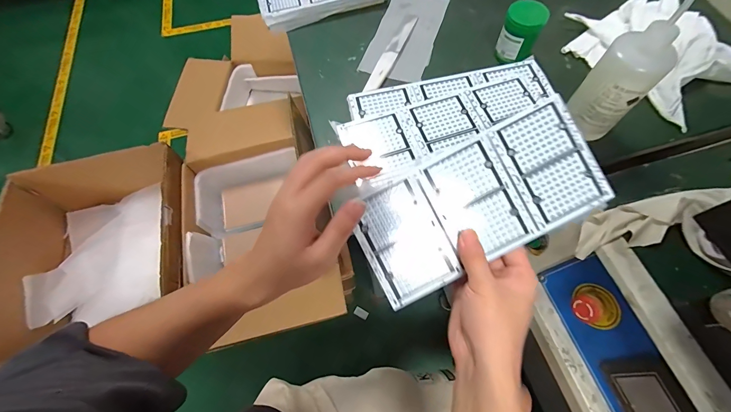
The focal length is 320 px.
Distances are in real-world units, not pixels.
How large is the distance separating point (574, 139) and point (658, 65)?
0.596 ft

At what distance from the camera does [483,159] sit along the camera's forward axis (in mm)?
315

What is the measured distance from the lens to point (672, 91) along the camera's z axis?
1.672 feet

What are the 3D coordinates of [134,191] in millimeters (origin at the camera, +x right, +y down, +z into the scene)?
(-610, -38, 837)

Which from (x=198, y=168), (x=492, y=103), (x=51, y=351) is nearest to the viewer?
(x=51, y=351)

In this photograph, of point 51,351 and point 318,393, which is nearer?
point 51,351

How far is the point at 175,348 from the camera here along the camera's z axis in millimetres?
308

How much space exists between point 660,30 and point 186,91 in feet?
4.00

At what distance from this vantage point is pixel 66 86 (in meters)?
1.64

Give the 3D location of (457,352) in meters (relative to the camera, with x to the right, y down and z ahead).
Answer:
(0.083, 0.133, 0.288)

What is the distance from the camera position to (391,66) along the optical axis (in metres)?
0.57

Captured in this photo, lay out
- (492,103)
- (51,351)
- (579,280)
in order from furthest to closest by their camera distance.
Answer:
1. (579,280)
2. (492,103)
3. (51,351)

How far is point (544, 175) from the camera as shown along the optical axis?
0.31m

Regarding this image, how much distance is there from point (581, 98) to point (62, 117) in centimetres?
215.8

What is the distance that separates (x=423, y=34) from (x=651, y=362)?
0.61 m

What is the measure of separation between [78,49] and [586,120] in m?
2.38

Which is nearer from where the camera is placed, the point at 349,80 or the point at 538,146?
the point at 538,146

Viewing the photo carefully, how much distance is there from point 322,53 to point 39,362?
1.846ft

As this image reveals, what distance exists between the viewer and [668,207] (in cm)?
40.7

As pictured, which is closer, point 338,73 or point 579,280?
point 579,280

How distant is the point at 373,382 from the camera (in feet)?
1.75

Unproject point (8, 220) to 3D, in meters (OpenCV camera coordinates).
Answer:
(-0.773, 0.032, 0.689)

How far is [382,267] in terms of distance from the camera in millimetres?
317
